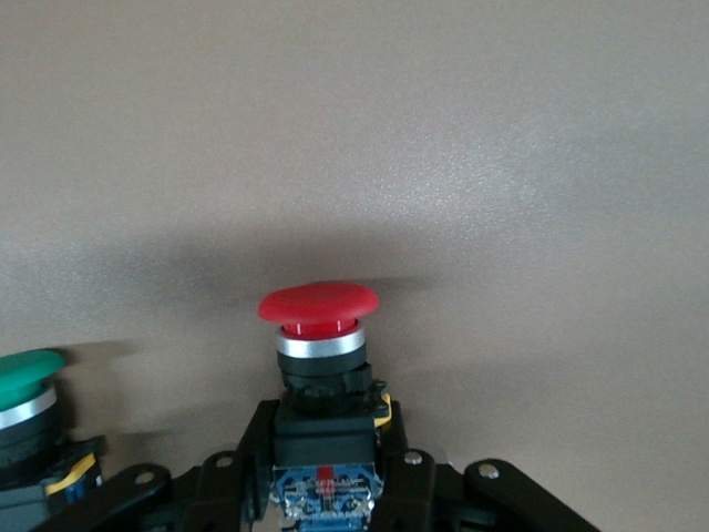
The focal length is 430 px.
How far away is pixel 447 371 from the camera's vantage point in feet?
0.548

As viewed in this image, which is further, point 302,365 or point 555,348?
point 555,348

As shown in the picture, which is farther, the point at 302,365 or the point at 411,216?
the point at 411,216

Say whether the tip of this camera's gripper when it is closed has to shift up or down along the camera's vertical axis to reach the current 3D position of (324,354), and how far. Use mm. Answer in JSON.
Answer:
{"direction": "up", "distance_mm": 32}

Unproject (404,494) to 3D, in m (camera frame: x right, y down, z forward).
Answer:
(0.011, 0.052, 0.097)

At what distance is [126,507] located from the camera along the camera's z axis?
9.8cm

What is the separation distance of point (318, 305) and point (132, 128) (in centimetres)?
10.1

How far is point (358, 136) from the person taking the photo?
0.161 metres

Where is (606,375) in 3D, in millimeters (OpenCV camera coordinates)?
(97, 42, 165)

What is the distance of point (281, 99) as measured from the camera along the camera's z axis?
0.161 meters

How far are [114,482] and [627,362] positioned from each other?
17.6 cm

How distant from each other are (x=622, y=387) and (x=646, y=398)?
1.1cm

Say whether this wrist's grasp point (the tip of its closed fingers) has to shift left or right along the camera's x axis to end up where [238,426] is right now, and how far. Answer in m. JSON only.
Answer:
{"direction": "left", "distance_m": 0.037}

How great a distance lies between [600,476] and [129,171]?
8.68 inches

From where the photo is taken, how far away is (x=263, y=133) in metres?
0.162

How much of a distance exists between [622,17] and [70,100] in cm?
20.8

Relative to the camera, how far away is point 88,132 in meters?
0.164

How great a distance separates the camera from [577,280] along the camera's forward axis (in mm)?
162

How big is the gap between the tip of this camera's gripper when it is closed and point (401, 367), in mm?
35

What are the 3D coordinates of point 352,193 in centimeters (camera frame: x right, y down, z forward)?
(-0.2, -2.8, 16.3)

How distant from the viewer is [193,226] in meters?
0.166

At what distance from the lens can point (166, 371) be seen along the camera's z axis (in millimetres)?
171

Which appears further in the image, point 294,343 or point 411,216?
point 411,216

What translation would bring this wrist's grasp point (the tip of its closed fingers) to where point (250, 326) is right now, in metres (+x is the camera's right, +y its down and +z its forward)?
(-0.031, -0.037, 0.005)

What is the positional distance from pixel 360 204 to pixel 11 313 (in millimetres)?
147
